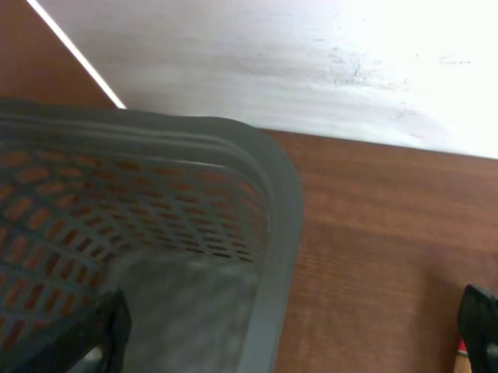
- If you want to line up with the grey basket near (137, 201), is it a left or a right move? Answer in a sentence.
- From the hand's current position, the grey basket is to the left.
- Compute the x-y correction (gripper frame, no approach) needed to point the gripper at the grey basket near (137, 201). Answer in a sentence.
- In the gripper's own frame, pointing the fingers straight at the grey basket near (137, 201) calls for a shift of 6.1 inches left and 3.3 inches down.
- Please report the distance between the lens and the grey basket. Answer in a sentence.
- The grey basket lies at roughly 12.9 inches from the camera.
